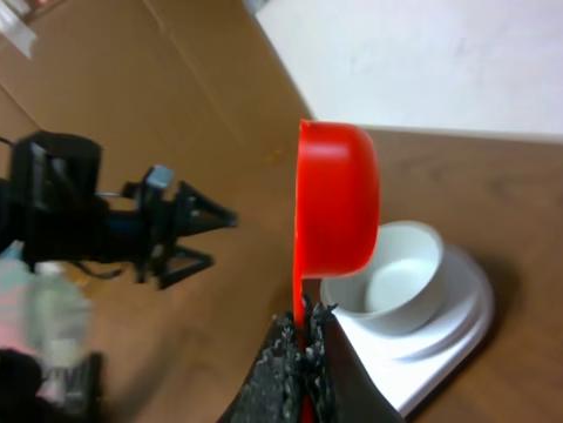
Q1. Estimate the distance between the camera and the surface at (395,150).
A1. 72.4 centimetres

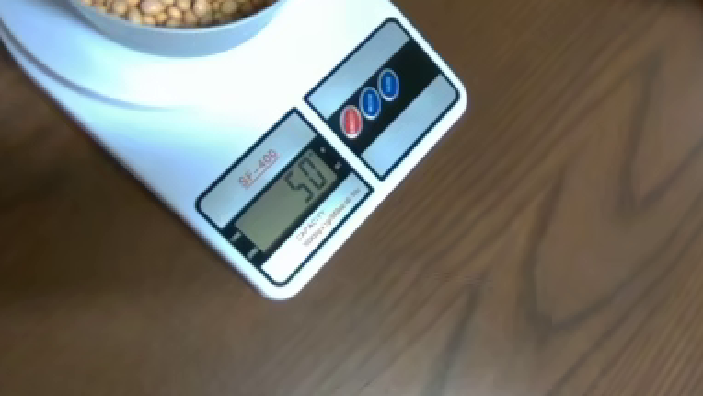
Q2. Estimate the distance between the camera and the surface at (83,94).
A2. 26.5 centimetres

